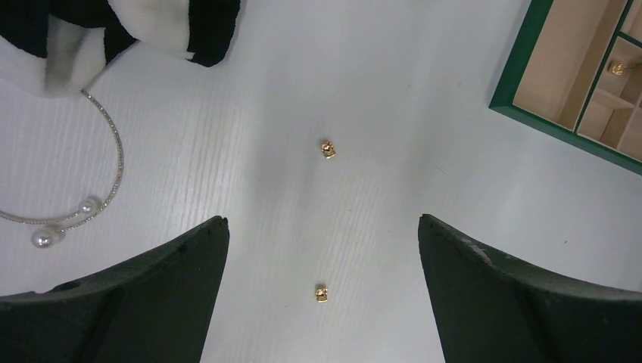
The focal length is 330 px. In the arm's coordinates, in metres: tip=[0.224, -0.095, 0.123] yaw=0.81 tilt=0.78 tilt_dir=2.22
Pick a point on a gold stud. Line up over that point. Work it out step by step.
Gold stud: pixel (326, 147)
Where the gripper would land: (301, 189)
Offset right in the picture ≈ 0.021 m
Offset up in the picture ≈ 0.033 m
Picture right, in the arm's axes = (cos(yaw), sin(yaw)) = (cos(0.81), sin(0.81)) = (0.689, 0.724)
Picture up, in the arm's axes = (-sin(yaw), cos(yaw)) = (-0.724, 0.689)
Move = offset right * picture right + offset up * picture up = 0.021 * (0.689, 0.724) + 0.033 * (-0.724, 0.689) = (-0.009, 0.038) m
New position = tip + move = (0.224, -0.095) + (-0.009, 0.038) = (0.215, -0.057) m
Length of the move = sqrt((-0.009)^2 + 0.038^2) = 0.039 m
Lined up before the move (within 0.02 m)? 0.039 >= 0.02, so no
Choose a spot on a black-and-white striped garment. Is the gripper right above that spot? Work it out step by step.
Black-and-white striped garment: pixel (65, 35)
Where the gripper would land: (301, 189)
Offset right in the picture ≈ -0.151 m
Offset up in the picture ≈ 0.106 m
Picture right, in the arm's axes = (cos(yaw), sin(yaw)) = (cos(0.81), sin(0.81)) = (0.689, 0.724)
Picture up, in the arm's axes = (-sin(yaw), cos(yaw)) = (-0.724, 0.689)
Move = offset right * picture right + offset up * picture up = -0.151 * (0.689, 0.724) + 0.106 * (-0.724, 0.689) = (-0.181, -0.036) m
New position = tip + move = (0.224, -0.095) + (-0.181, -0.036) = (0.043, -0.131) m
Length of the move = sqrt((-0.181)^2 + (-0.036)^2) = 0.185 m
Lined up (within 0.02 m)? 0.185 >= 0.02, so no
